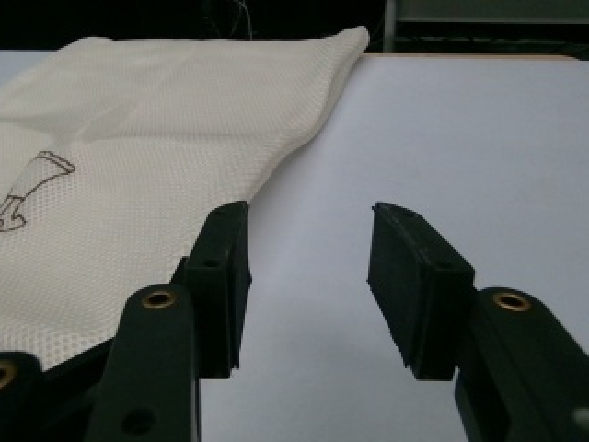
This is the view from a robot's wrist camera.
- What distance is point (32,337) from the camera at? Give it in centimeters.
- About 19.9 cm.
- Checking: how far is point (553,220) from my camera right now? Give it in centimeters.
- About 22.4 cm.
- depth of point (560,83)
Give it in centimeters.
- About 31.6 cm.
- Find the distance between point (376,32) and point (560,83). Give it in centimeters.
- About 146.9 cm.
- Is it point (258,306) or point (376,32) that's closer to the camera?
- Point (258,306).
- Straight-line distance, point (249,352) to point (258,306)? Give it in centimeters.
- About 2.5 cm.
